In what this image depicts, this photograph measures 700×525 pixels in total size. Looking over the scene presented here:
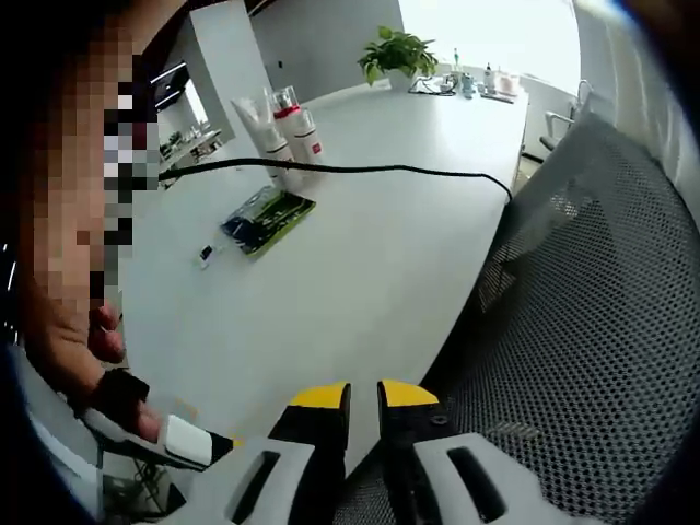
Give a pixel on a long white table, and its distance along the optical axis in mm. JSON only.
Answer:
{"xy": [361, 273], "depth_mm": 222}

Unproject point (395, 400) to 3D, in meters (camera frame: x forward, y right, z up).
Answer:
(0.087, 0.015, -0.053)

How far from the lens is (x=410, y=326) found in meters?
0.181

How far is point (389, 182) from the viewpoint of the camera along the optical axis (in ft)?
1.021

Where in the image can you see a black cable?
[361, 167]

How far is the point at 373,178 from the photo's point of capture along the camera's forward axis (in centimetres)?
32.5

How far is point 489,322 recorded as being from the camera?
6.85 inches

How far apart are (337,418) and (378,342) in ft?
0.343

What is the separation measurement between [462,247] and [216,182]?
612 mm

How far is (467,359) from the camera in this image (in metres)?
0.161

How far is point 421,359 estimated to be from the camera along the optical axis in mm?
163

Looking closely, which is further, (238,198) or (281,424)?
(238,198)

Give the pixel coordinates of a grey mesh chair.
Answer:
(591, 306)

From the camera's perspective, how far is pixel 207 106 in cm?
177.9

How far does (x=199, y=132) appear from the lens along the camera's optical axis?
125.75 inches

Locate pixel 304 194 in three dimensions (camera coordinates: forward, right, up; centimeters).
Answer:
(33.3, -8.6, 12.6)

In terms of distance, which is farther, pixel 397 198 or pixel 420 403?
pixel 397 198

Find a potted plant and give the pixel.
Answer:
(396, 53)

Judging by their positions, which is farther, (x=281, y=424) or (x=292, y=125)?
(x=292, y=125)

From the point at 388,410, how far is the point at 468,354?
11.2 cm

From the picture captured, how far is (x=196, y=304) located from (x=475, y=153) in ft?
1.645
